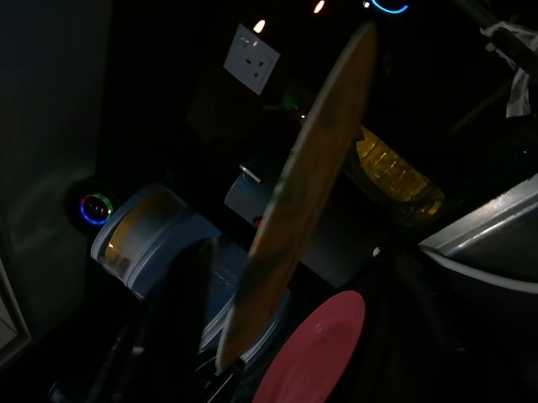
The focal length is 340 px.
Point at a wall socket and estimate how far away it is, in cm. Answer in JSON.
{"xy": [250, 60], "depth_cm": 55.1}
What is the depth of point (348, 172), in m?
0.514
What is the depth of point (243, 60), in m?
0.557
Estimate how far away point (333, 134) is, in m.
0.157
